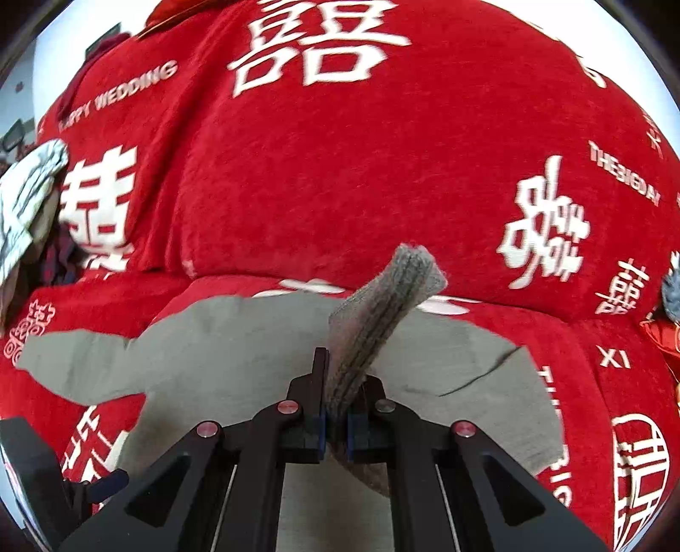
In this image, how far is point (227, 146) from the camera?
0.301 meters

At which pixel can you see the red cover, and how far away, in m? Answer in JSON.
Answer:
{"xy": [340, 178], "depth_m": 0.294}

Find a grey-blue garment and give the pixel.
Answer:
[672,293]

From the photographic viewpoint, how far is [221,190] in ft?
1.067

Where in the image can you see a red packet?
(663, 336)

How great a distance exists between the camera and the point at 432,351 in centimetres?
29.0

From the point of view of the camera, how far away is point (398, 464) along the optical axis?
56 mm

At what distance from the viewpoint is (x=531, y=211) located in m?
0.270

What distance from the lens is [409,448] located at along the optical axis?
6.0 cm

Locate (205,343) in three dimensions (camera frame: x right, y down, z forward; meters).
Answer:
(-0.156, 0.065, 0.288)

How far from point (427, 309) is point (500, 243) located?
142 mm

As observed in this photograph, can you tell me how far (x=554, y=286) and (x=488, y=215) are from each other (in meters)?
0.187

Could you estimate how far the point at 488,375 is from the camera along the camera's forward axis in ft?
0.841

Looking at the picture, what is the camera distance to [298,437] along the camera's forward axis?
0.070m

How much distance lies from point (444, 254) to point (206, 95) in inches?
16.68

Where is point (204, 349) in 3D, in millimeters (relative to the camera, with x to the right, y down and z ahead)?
(-154, 71, 280)

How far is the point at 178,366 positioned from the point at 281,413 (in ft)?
0.815

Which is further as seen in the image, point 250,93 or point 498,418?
point 250,93

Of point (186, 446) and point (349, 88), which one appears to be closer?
point (186, 446)

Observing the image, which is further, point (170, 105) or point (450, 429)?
point (170, 105)
